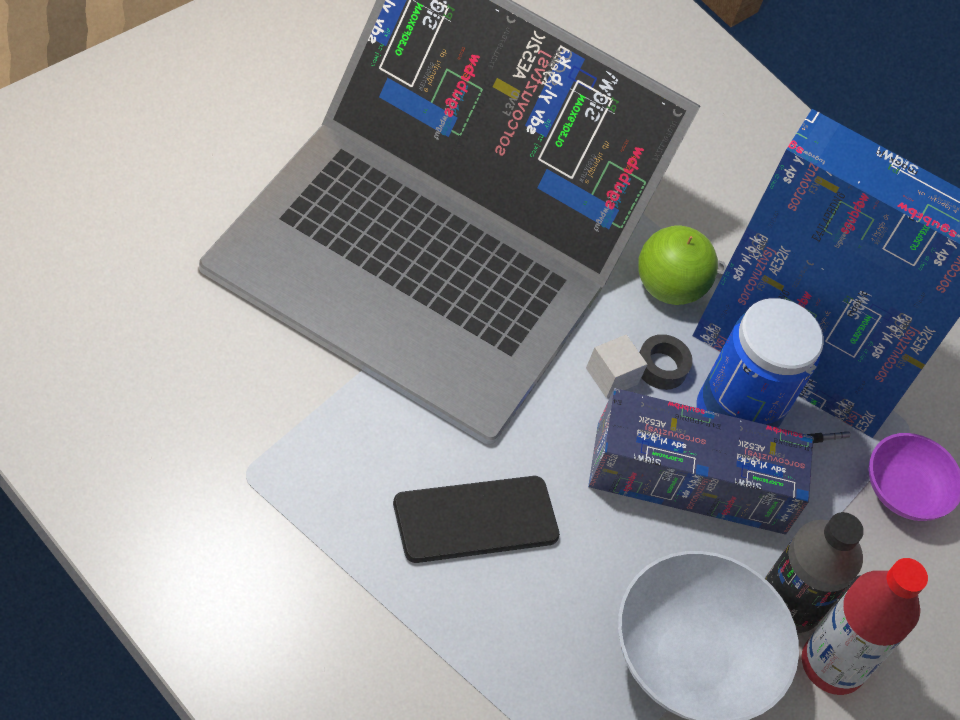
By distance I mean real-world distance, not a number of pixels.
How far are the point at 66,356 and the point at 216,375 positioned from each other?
0.135 m

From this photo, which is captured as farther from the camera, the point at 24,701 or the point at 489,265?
the point at 24,701

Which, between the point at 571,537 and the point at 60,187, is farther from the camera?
the point at 60,187

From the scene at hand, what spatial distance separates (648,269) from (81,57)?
0.612 metres

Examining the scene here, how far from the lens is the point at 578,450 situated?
1.643m

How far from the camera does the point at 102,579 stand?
58.63 inches

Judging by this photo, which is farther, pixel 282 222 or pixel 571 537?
pixel 282 222

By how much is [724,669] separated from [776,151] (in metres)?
0.615

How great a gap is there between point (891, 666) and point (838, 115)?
1.614 metres

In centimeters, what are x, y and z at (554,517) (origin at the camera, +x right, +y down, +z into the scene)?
(6.7, 14.1, 159.1)

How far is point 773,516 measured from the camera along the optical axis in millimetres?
1611

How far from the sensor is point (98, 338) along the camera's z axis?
63.65 inches

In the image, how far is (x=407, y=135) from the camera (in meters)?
1.759

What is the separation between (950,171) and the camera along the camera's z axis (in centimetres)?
299.5

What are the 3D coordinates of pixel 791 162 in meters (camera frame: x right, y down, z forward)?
(0.266, -0.168, 1.510)

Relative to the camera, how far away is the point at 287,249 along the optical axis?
1.693 m

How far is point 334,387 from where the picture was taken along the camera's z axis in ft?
5.361

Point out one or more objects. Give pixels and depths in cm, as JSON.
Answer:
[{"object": "box", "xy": [850, 266], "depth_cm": 156.2}, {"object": "block", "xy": [616, 365], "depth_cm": 165.8}]
